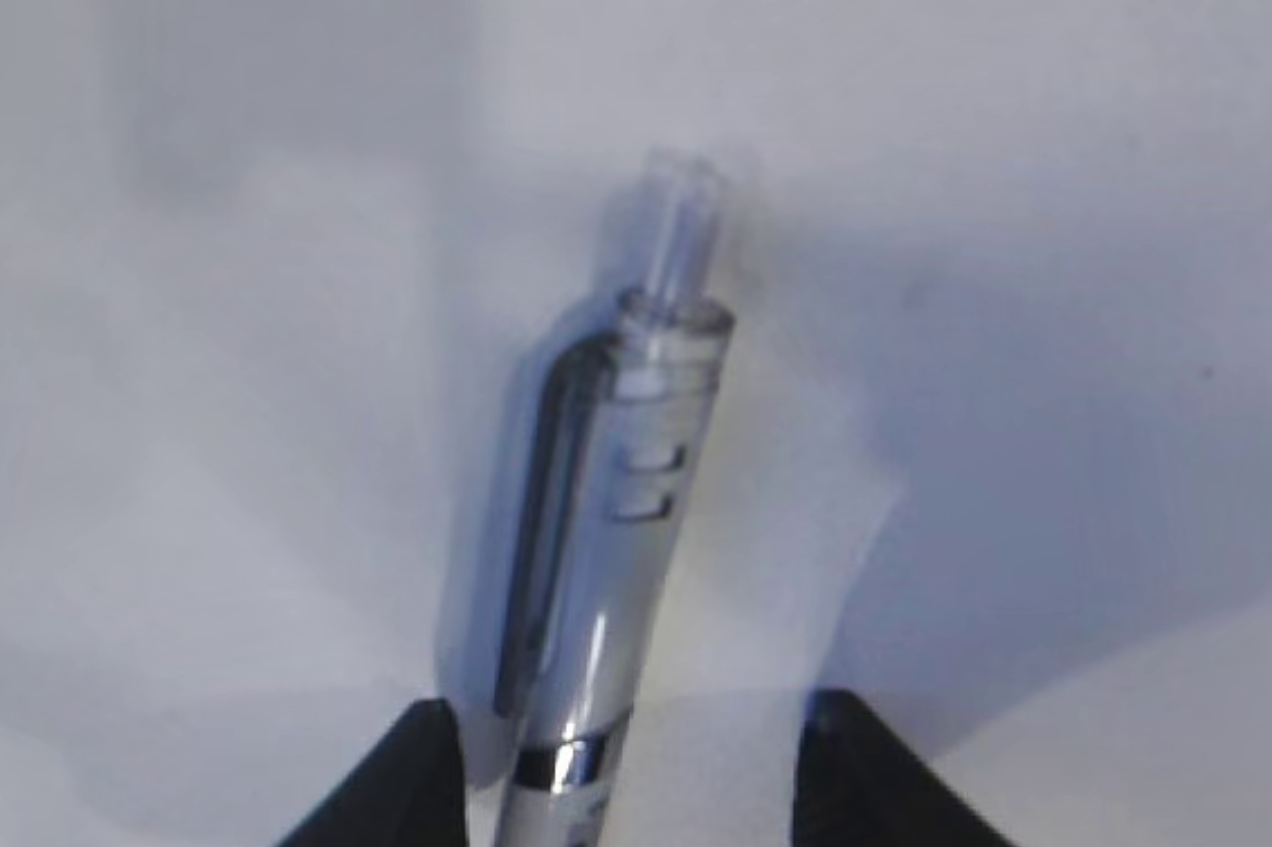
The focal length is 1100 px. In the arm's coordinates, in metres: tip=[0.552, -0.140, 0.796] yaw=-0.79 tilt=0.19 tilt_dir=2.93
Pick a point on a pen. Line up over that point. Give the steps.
Pen: pixel (625, 403)
Going straight down, the gripper lands at: (623, 727)
Error right in the picture ≈ 0.001 m
Error up in the picture ≈ 0.040 m
Picture right, in the arm's axes = (cos(yaw), sin(yaw)) = (cos(-0.79), sin(-0.79)) = (0.704, -0.710)
Picture up, in the arm's axes = (-sin(yaw), cos(yaw)) = (0.710, 0.704)
Move = error right · picture right + error up · picture up = 0.001 · (0.704, -0.710) + 0.040 · (0.710, 0.704) = (0.029, 0.027) m
New position = tip + move = (0.552, -0.140) + (0.029, 0.027) = (0.581, -0.113) m
Length of the move = √(0.029² + 0.027²) = 0.040 m
Lined up before moving (within 0.02 m)? 0.040 ≥ 0.02, so no
